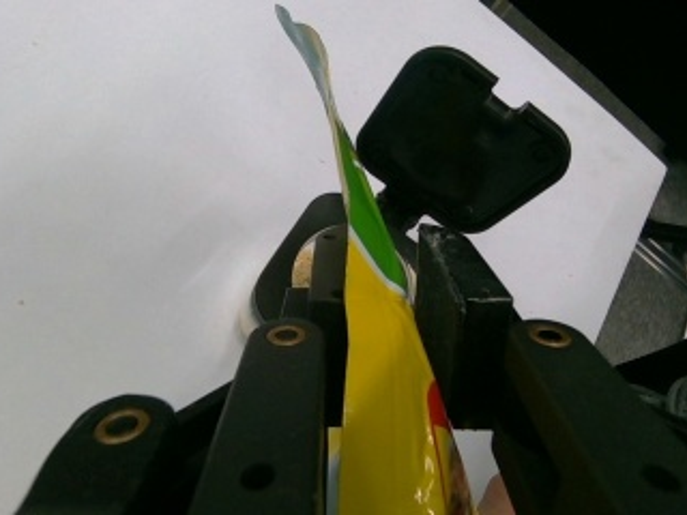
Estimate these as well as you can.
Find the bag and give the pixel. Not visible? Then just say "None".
(374, 355)
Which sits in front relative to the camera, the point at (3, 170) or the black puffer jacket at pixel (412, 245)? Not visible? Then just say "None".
None
